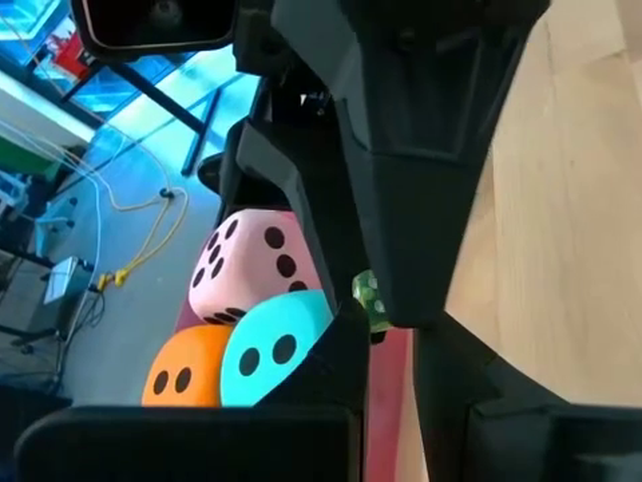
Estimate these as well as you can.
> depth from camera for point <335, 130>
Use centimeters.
15.5 centimeters.
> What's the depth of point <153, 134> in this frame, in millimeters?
3101 millimeters.
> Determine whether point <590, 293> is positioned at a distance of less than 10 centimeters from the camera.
No.
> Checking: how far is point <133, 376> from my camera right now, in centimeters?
187.4 centimeters.
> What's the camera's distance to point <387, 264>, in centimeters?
9.2 centimeters.
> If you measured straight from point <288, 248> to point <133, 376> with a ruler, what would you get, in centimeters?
183.8 centimeters.
